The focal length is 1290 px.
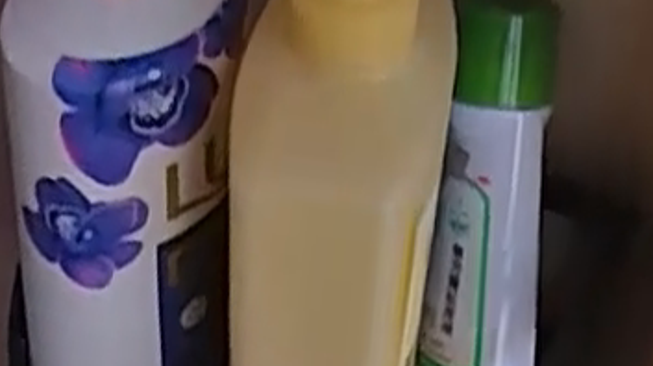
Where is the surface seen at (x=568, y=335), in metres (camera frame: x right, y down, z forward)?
(0.085, 0.054, 0.471)

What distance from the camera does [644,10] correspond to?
0.517m

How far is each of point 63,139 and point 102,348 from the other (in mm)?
107

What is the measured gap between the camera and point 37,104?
375 mm

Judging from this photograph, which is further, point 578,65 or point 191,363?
point 578,65

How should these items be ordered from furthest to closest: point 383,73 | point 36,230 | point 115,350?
point 115,350, point 36,230, point 383,73

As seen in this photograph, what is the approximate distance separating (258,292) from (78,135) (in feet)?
0.236

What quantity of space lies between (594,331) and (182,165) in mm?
163

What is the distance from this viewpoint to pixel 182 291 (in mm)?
437

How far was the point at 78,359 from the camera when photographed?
0.466 meters

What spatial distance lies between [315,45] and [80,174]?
8.2cm

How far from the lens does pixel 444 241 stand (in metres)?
0.512

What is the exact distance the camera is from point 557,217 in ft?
1.712

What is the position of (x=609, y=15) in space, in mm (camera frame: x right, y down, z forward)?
(111, -66, 523)

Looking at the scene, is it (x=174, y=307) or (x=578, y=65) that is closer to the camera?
(x=174, y=307)

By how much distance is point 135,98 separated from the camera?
1.242ft

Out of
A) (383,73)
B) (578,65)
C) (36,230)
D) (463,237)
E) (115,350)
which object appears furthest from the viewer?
(578,65)

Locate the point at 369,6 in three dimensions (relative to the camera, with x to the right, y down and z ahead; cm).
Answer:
(1.1, -4.8, 35.2)

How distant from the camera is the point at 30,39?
37.7cm

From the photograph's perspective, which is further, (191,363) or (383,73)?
(191,363)

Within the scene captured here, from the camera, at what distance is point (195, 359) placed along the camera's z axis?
0.463 m

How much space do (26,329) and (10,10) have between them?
0.448 feet

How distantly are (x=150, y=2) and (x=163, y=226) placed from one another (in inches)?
2.89
